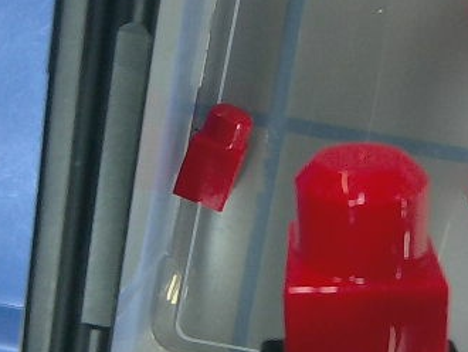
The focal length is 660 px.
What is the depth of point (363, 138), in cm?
38.4
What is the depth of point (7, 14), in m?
0.404
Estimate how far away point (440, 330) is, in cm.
13.3
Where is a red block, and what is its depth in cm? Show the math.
Position in the image: (366, 286)
Opposite edges: (285, 304), (447, 304)
Size in the image = 447 - 285 = 162 px
Real size ~ 3.3 cm
Distance = focal length * real size / size in the image = 660 * 3.3 / 162 = 13.4 cm
